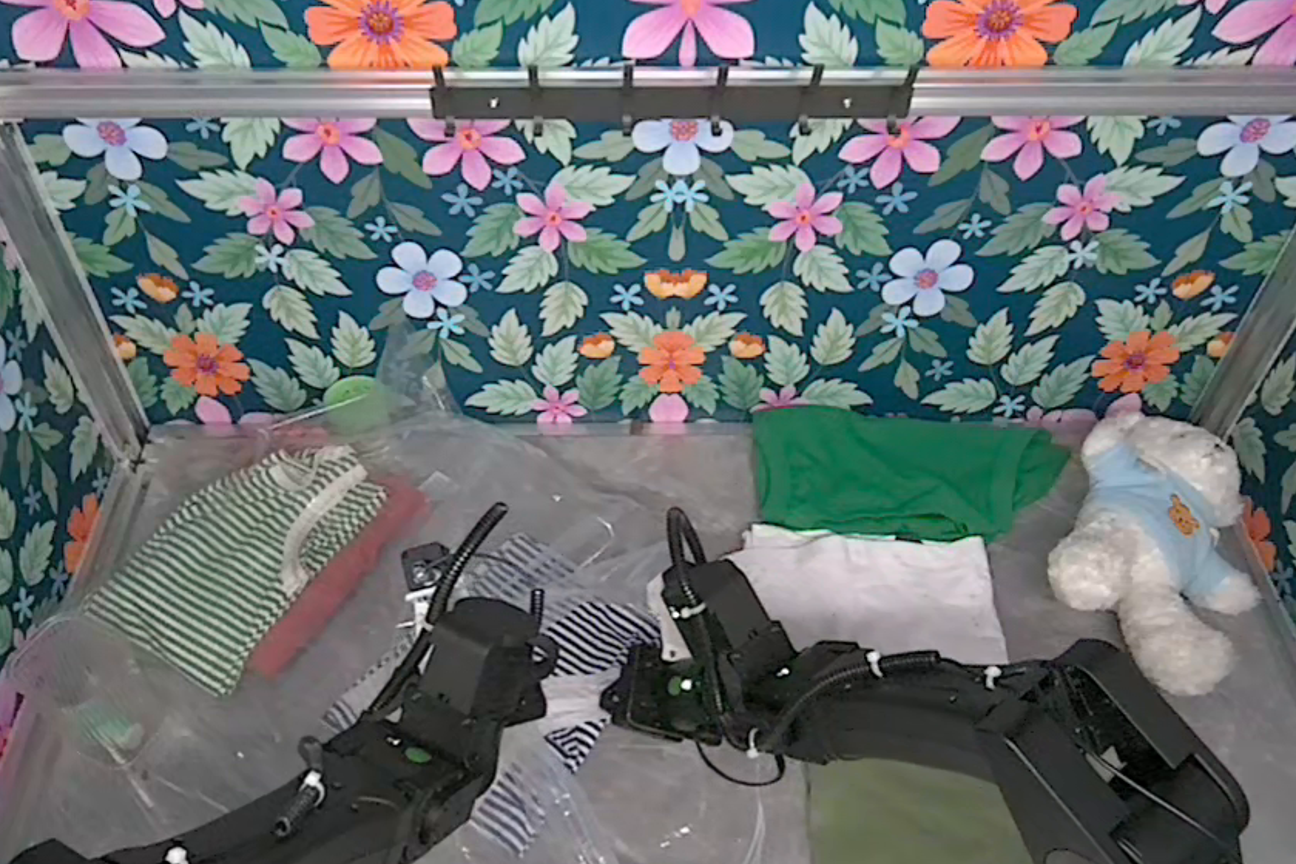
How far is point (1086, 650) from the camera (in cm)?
60.5
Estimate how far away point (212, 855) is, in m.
0.52
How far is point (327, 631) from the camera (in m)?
1.05
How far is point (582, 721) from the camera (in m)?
0.98
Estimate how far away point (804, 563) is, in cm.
108.1
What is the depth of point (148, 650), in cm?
103.8
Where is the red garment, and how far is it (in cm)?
(354, 556), 106.2 cm
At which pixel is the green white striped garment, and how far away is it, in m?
(201, 590), 1.039 m
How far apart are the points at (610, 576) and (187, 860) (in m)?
0.56
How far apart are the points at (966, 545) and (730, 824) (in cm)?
37.4
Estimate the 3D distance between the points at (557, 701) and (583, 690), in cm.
2.5
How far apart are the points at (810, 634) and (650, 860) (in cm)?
26.8
